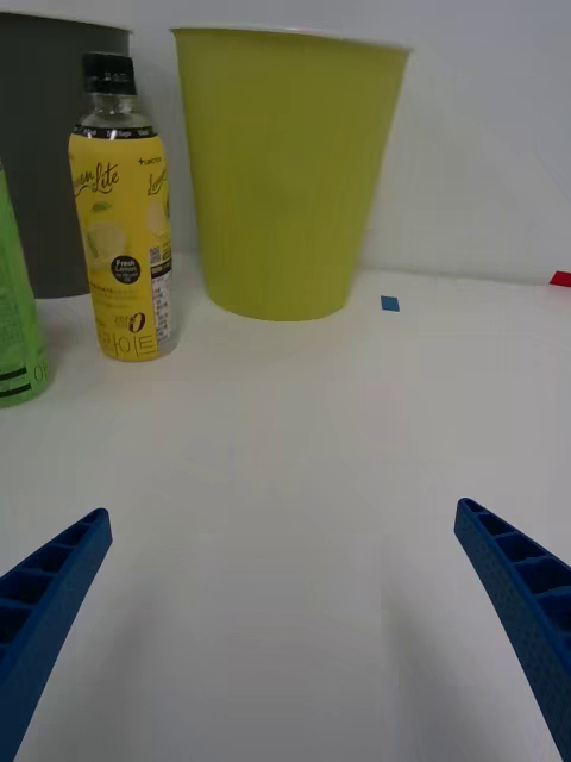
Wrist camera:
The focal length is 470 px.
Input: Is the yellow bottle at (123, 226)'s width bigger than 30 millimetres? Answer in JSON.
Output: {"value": true}
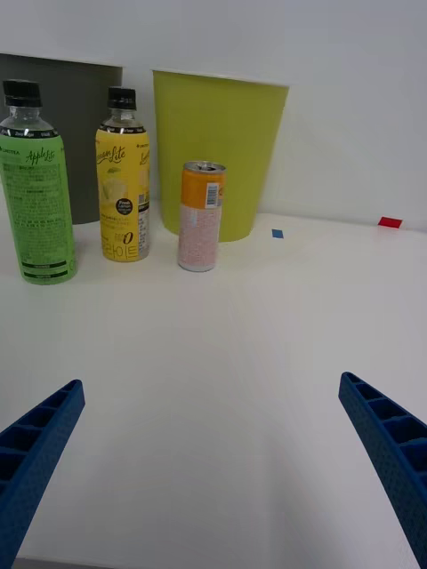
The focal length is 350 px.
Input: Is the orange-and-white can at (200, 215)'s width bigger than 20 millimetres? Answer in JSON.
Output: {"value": true}
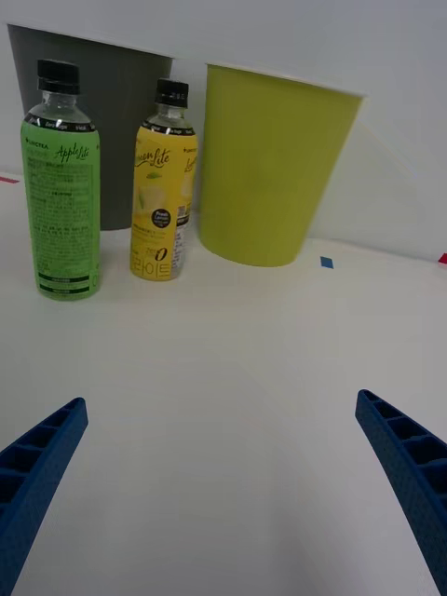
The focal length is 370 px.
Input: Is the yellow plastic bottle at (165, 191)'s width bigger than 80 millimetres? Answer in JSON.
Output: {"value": false}
